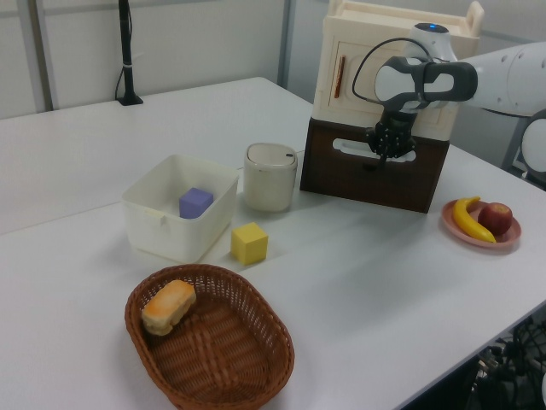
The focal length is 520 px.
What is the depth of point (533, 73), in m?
0.729
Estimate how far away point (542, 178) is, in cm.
67.8
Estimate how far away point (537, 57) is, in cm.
73.0
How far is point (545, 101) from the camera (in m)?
0.726
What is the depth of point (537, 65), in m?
0.726
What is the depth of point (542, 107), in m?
0.739
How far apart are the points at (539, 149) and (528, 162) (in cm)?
3.4
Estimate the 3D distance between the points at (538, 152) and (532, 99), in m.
0.124
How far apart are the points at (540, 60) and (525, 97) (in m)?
0.055
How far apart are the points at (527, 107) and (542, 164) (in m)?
0.142
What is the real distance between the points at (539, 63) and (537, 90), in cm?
3.7
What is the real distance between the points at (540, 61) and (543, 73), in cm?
1.9
